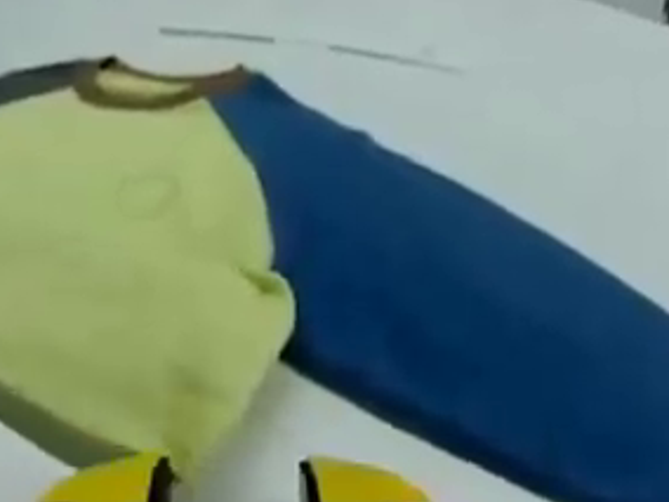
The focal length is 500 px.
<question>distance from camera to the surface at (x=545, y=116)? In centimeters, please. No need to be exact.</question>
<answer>About 34 centimeters.</answer>
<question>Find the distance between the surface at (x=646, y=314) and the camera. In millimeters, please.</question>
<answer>About 193 millimeters.</answer>
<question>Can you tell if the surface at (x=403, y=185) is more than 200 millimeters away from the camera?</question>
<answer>Yes.</answer>
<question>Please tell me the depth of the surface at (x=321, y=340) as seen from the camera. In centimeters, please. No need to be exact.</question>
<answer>About 17 centimeters.</answer>
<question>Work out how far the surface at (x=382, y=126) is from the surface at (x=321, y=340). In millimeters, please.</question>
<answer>About 171 millimeters.</answer>
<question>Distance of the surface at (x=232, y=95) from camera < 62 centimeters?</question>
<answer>Yes.</answer>
